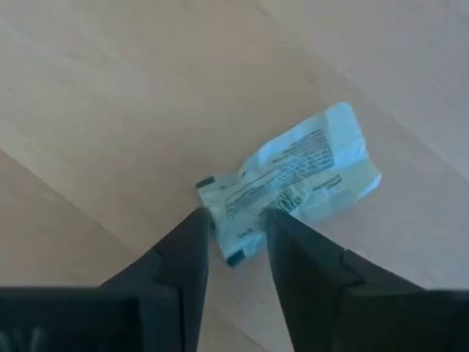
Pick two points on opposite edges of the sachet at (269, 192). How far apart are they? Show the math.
Actual size ~ 5.6 cm
Edges: (214, 221), (364, 143)
Size in the image = sqrt((364 - 214)**2 + (221 - 143)**2) = 169 px
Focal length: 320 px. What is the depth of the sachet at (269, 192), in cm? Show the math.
Depth = focal length * actual size / size in the image = 320 * 5.6 / 169 = 10.6 cm
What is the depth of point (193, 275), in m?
0.07
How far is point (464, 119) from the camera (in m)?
0.11
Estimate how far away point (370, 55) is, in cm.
11.0
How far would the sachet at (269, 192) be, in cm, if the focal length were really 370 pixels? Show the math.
Depth = focal length * actual size / size in the image = 370 * 5.6 / 169 = 12.3 cm
